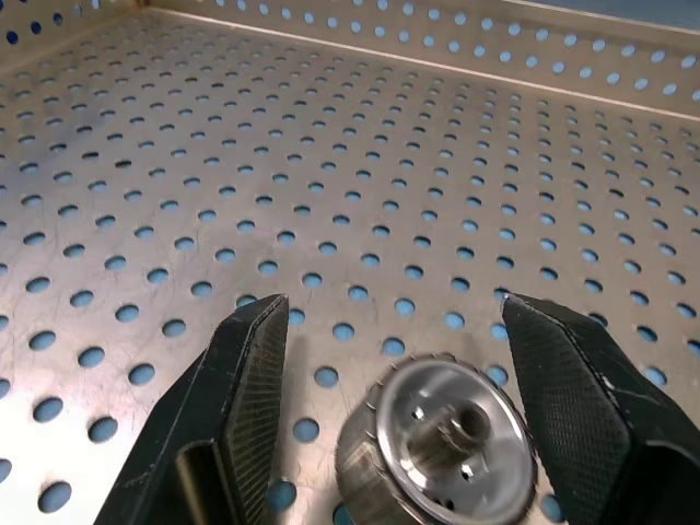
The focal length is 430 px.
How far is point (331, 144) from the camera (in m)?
0.192
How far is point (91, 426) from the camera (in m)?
0.103
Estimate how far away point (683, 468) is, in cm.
5.6
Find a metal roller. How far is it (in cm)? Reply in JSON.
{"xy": [433, 451], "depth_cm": 7.9}
